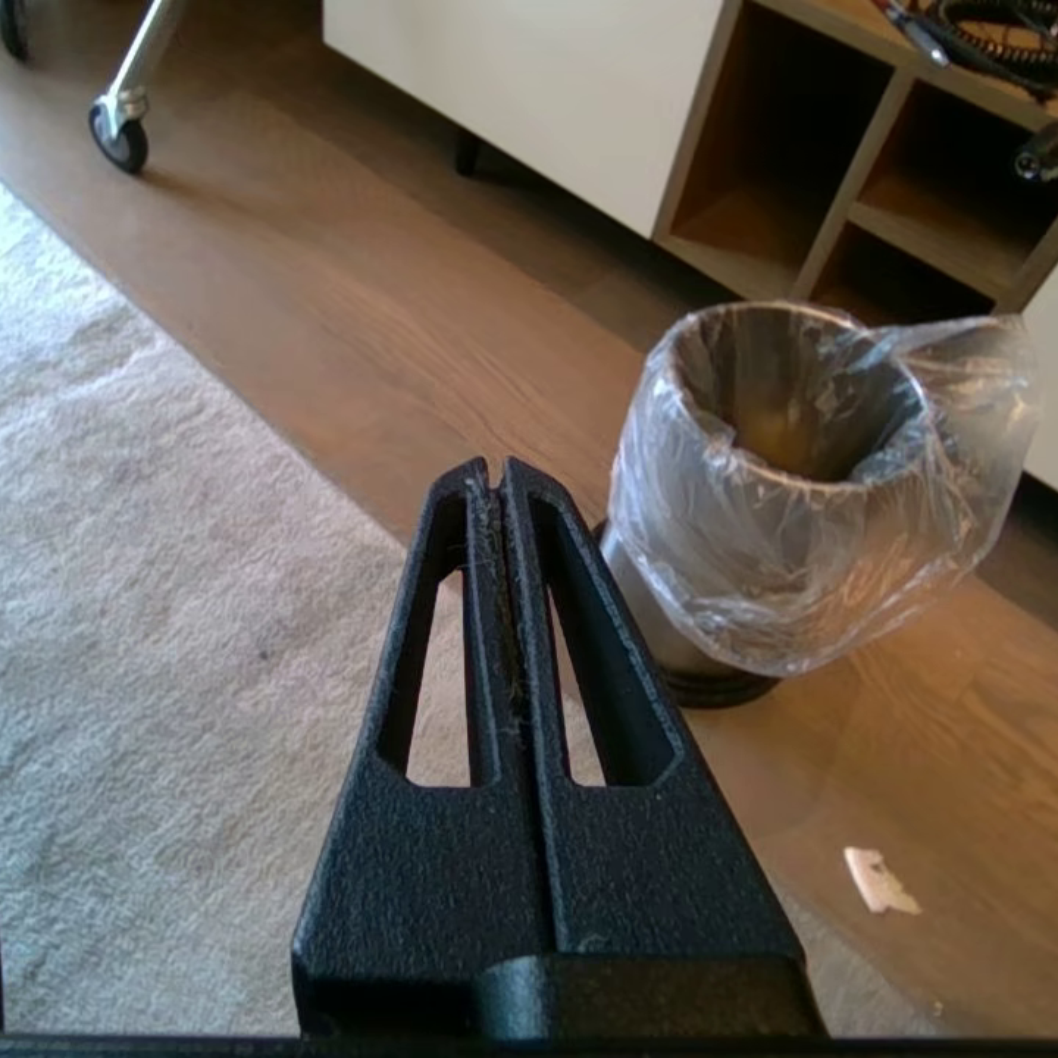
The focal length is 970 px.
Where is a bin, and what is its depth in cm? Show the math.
Position in the image: (814, 485)
Edge pixels: (607, 495), (1004, 522)
Span in the image = √((1004 − 607)² + (522 − 495)²) = 398 px
Real span ≈ 27.7 cm
Depth = focal length × real span / span in the image = 970 × 27.7 / 398 = 67.5 cm
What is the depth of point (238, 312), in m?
1.184
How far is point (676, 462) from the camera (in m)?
0.687
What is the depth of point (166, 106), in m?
1.456
